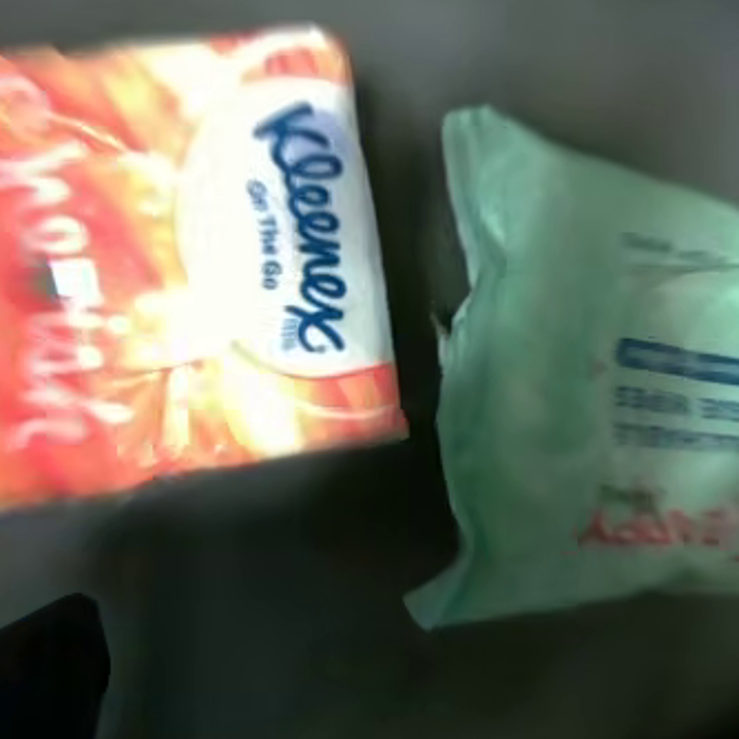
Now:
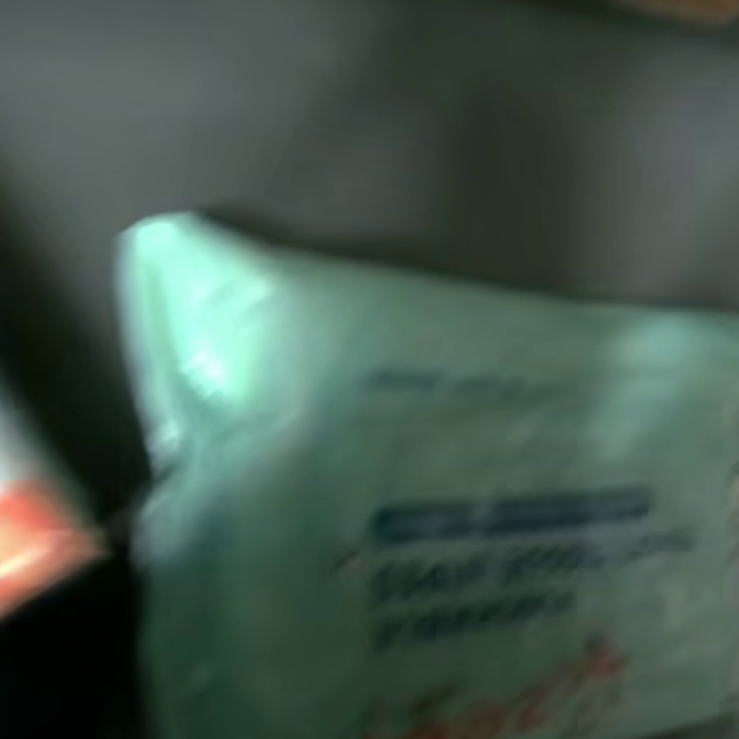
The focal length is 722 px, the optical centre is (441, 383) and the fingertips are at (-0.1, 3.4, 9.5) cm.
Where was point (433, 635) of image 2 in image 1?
[653, 444]
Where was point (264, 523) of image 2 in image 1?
[536, 334]
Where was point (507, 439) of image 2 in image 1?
[715, 306]
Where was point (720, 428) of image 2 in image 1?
out of view
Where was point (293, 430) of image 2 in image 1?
[561, 268]
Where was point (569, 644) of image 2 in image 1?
out of view
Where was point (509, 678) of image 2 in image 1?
[701, 497]
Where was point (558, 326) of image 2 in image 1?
out of view
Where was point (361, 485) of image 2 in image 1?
[609, 318]
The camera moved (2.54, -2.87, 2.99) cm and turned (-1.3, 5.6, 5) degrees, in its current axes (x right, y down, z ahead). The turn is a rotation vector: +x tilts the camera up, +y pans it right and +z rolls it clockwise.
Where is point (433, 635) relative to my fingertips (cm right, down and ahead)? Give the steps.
Same point in image 1: (653, 444)
Lens distortion: small
Corrected for the turn = (653, 444) rotated by (1.3, -5.6, -5) degrees = (582, 411)
Disparity in y = 411 − 635 = -224 px
Pixels from centre = 411 − 383 = 28 px
Depth = (focal length × move down − pixels from centre × move ahead) / disparity = (722 × (-2.87) − 28 × 2.99) / (-224) = (-2072.14 − 83.72) / (-224) = -2155.86 / (-224) = 9.6 cm
Right of the camera = (x − centre x) × depth / focal length = (433 − 441) × 9.6 / 722 = -0.1 cm
Down from the camera = (y − centre y) × depth / focal length = (635 − 383) × 9.6 / 722 = 3.4 cm
From the fingertips = (right, down, depth) − fingertips = (-0.1, 3.4, 9.6) − (-0.1, 3.4, 9.5) = (0.0, 0.0, 0.1) cm
Between the fingers? yes
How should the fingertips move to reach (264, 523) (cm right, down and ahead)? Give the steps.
Same point in image 1: (536, 334)
Lens distortion: small
Corrected for the turn = (536, 334) rotated by (1.3, -5.6, -5) degrees = (460, 313)
Disparity in y = 313 − 523 = -210 px
Pixels from centre = 313 − 383 = -70 px
Depth = (focal length × move down − pixels from centre × move ahead) / disparity = (722 × (-2.87) − (-70) × 2.99) / (-210) = (-2072.14 − (-209.3)) / (-210) = -1862.84 / (-210) = 8.9 cm
Right of the camera = (x − centre x) × depth / focal length = (264 − 441) × 8.9 / 722 = -2.2 cm
Down from the camera = (y − centre y) × depth / focal length = (523 − 383) × 8.9 / 722 = 1.7 cm
From the fingertips = (right, down, depth) − fingertips = (-2.2, 1.7, 8.9) − (-0.1, 3.4, 9.5) = (-2.1, -1.7, -0.6) cm
Between the fingers? maybe
